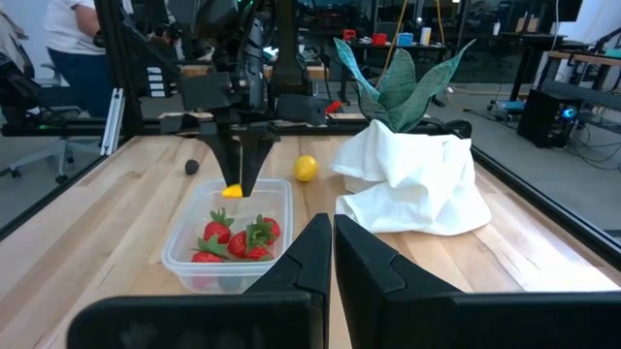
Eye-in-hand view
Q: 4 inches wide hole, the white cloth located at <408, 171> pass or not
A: No.
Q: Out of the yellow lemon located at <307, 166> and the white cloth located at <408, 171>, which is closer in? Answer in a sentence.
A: Between the yellow lemon located at <307, 166> and the white cloth located at <408, 171>, the one that comes first in depth is the white cloth.
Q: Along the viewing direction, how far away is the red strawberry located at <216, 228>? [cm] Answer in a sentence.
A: The camera sees the red strawberry located at <216, 228> at a depth of 35.4 centimetres.
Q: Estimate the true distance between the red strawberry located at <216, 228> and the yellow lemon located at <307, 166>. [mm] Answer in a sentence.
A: The distance from the red strawberry located at <216, 228> to the yellow lemon located at <307, 166> is 201 millimetres.
